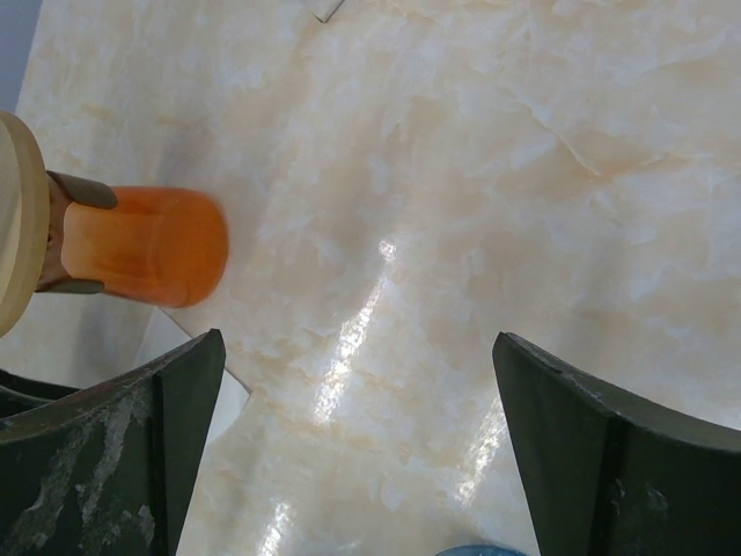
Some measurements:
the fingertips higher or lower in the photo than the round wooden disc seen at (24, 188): lower
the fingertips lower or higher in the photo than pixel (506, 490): higher
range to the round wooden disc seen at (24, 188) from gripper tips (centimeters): 18
